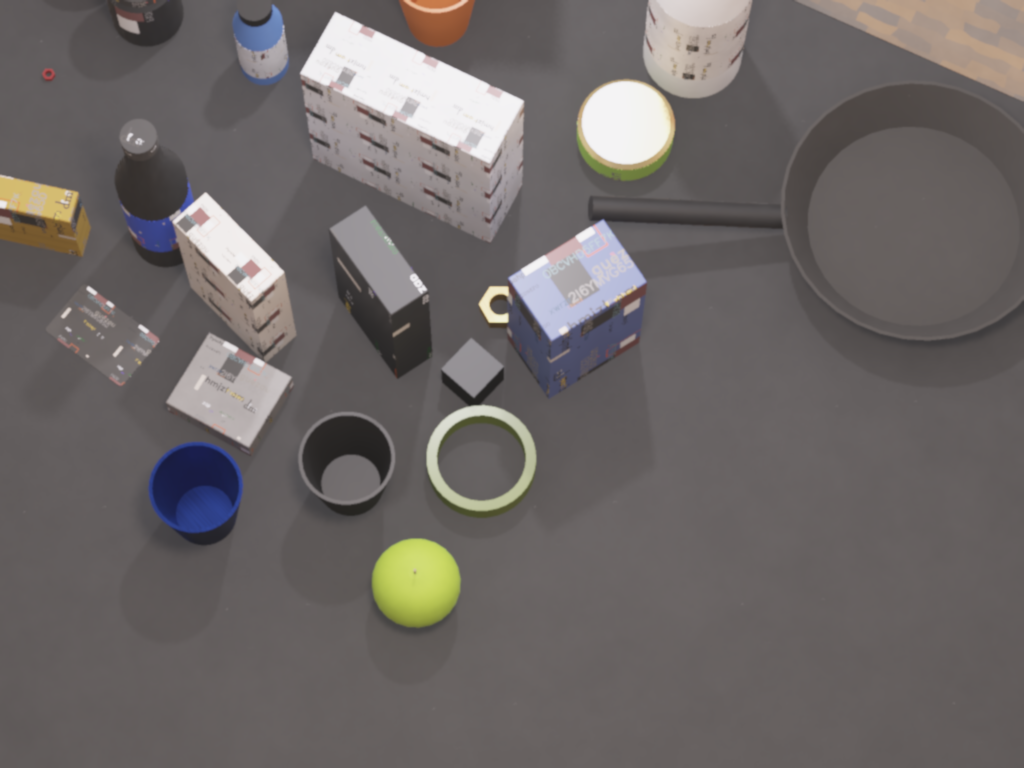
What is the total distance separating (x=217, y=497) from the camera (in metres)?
2.707

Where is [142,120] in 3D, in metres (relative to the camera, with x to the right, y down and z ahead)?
(-0.299, -0.213, 2.567)

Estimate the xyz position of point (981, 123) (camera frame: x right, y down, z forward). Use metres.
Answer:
(0.412, -0.229, 2.789)

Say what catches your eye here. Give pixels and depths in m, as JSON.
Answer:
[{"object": "bottle", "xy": [260, 41], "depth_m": 2.739}, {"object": "nut", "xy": [486, 304], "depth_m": 2.747}]

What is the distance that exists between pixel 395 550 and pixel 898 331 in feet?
1.553

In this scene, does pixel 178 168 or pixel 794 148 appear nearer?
pixel 178 168

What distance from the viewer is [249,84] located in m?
2.826

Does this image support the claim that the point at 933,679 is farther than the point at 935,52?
No

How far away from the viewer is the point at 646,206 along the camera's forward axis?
272.1 centimetres

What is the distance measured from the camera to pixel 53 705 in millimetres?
2656

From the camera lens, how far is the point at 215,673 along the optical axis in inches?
104.93

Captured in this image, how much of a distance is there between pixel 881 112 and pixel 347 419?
553mm

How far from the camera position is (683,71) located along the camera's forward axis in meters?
2.770

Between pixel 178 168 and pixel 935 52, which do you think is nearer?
pixel 178 168

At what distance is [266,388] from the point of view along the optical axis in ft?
8.897

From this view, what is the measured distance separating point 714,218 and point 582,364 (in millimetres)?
172

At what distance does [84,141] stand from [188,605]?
0.434m

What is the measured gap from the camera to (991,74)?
138.22 inches
